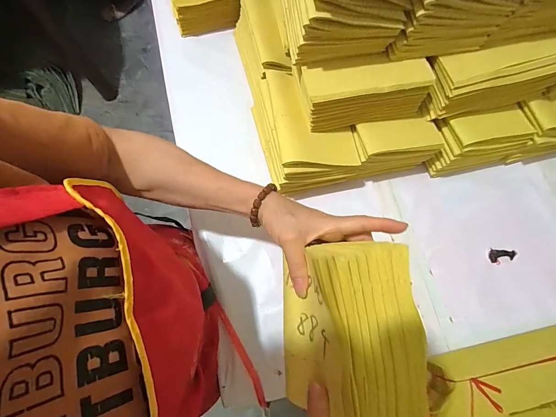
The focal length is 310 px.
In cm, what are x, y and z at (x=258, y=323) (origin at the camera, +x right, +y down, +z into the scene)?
(-3.0, 17.1, 46.5)

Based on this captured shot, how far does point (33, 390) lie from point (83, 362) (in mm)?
27

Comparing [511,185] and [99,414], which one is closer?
[99,414]

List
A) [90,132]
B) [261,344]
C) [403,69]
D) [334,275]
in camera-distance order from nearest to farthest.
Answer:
[334,275] < [90,132] < [403,69] < [261,344]

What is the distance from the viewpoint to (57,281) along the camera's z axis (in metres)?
0.180

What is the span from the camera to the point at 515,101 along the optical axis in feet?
1.485

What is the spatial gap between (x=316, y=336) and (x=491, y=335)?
1.037 feet

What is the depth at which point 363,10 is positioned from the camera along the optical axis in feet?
1.078

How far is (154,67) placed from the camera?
1.622 metres

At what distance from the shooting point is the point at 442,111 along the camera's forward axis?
425 millimetres

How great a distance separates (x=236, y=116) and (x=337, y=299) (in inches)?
20.97

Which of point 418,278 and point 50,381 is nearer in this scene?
point 50,381

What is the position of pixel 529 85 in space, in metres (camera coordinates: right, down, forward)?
(0.334, -0.163, 0.415)

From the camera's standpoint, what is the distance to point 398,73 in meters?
0.405

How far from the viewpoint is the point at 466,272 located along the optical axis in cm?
47.1

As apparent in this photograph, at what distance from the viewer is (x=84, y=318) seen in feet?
0.632

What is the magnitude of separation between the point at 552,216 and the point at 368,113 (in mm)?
344

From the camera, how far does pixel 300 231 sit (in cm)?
31.0

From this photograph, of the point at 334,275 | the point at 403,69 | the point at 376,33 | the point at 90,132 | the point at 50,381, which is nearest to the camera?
the point at 50,381

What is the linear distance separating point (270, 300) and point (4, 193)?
35.6cm

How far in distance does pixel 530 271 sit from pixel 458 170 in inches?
7.27

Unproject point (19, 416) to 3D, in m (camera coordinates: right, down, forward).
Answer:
(-0.125, 0.100, 0.151)

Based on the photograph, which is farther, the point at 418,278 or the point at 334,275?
the point at 418,278
